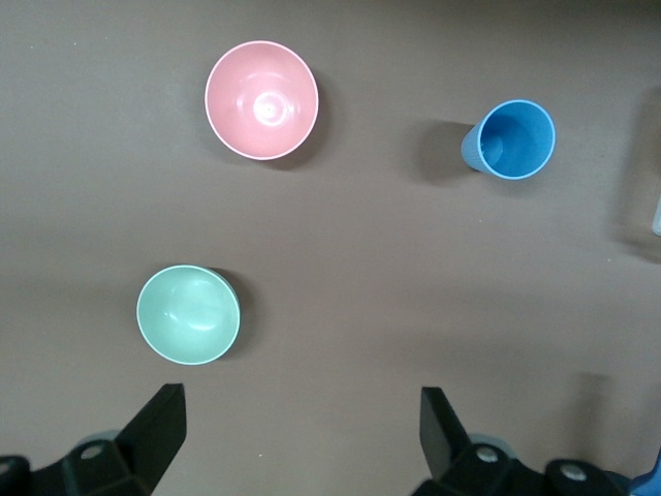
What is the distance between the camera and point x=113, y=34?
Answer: About 51.4 centimetres
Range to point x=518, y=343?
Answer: About 56.9 centimetres
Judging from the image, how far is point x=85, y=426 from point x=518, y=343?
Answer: About 65.8 centimetres
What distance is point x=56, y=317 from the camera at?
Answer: About 57.6 centimetres
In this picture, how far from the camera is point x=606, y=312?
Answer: About 56.0 centimetres
